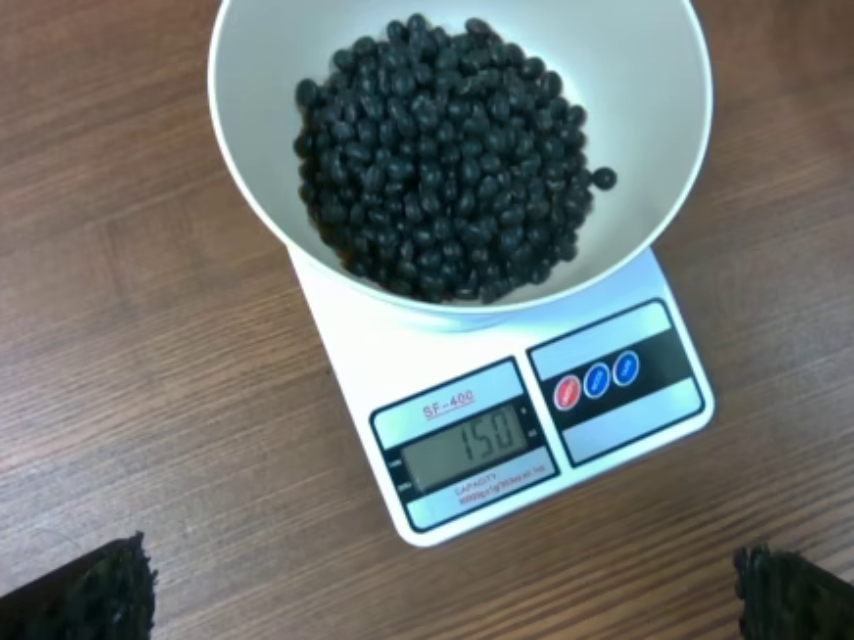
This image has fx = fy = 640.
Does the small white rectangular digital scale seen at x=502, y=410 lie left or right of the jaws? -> right
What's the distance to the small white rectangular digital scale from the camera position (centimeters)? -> 27.4
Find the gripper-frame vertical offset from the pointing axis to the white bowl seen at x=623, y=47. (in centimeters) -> up: 7.1
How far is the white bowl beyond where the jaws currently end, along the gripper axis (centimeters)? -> 20.8
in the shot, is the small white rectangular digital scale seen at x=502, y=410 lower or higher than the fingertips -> higher
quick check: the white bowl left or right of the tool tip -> right
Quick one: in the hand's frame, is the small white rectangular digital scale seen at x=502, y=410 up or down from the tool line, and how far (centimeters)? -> down: 7.0
